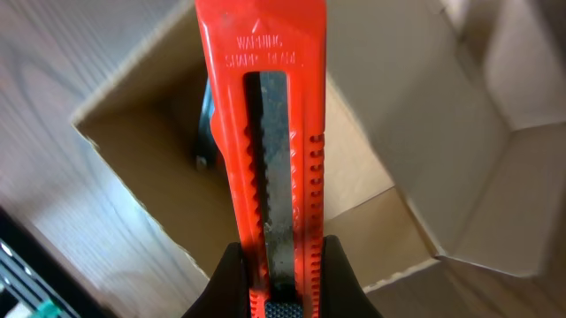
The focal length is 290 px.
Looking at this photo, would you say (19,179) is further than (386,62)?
Yes

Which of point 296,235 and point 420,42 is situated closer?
point 296,235

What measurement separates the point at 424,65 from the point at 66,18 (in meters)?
0.297

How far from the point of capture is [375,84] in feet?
0.516

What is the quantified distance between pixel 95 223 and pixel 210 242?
194mm

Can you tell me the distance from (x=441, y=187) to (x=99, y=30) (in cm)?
29.7

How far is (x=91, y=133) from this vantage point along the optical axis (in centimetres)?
17.7

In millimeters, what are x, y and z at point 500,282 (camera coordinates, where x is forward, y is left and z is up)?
(270, -209, -118)

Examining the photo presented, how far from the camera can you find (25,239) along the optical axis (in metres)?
0.344

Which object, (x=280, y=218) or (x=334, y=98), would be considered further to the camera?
(x=334, y=98)

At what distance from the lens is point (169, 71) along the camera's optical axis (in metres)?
0.199

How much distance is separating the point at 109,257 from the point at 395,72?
0.361 metres

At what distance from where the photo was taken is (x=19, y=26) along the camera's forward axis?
260 mm

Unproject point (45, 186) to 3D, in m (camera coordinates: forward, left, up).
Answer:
(0.317, 0.262, -0.032)

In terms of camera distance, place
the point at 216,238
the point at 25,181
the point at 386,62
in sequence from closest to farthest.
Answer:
the point at 386,62, the point at 216,238, the point at 25,181

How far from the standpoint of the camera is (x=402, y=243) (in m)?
0.188

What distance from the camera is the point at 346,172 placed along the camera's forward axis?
0.840 ft

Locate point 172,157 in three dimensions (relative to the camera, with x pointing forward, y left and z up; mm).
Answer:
(235, 88, 0)

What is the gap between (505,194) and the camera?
0.577 feet

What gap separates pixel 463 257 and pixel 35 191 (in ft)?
1.352

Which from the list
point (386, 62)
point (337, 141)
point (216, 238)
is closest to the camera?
point (386, 62)

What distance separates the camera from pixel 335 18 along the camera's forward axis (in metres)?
0.152
